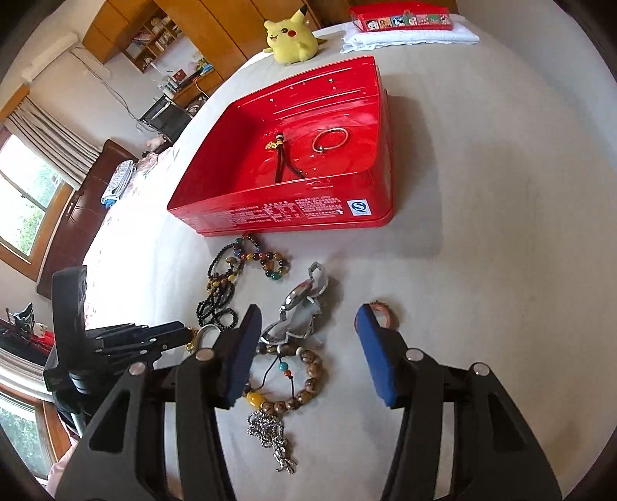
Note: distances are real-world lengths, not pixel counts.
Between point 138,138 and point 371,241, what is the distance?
312.3cm

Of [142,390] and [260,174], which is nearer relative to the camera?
[142,390]

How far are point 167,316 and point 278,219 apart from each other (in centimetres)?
20.5

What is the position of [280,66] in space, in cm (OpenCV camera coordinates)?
(-8.6, -54.3, 53.0)

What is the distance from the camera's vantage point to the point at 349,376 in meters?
0.155

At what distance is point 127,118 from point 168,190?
277.4 centimetres

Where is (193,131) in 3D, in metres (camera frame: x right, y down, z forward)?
(-0.335, -0.350, 0.556)

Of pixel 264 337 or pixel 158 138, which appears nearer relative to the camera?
pixel 264 337

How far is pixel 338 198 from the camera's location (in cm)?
17.2

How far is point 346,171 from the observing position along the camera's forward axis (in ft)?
0.784

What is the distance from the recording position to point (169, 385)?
2.44 inches

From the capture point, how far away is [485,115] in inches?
7.59

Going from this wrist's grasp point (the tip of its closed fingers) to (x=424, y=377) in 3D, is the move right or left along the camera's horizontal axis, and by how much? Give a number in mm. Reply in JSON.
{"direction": "right", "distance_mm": 32}

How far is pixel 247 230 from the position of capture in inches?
9.77

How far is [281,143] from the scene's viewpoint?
0.970ft

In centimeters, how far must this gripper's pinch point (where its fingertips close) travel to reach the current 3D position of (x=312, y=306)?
6.4

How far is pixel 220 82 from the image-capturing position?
6.028 ft

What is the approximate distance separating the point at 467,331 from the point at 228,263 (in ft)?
0.778

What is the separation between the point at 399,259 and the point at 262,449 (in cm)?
20.1

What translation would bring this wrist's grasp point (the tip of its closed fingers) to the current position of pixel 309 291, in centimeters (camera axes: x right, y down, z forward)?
(-0.1, -0.7, 5.0)

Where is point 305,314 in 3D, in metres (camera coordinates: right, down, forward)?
(-0.004, 0.051, 0.192)

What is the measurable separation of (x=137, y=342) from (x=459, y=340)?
1.017ft

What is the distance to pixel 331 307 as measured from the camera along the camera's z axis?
185 millimetres

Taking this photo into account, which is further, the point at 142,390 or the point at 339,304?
the point at 339,304

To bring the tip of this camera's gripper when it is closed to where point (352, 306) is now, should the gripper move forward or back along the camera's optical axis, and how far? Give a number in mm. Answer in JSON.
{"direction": "forward", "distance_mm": 49}

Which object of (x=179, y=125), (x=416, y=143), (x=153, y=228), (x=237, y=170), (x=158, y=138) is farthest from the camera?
(x=158, y=138)

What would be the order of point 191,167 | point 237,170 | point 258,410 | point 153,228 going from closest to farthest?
point 258,410, point 191,167, point 237,170, point 153,228
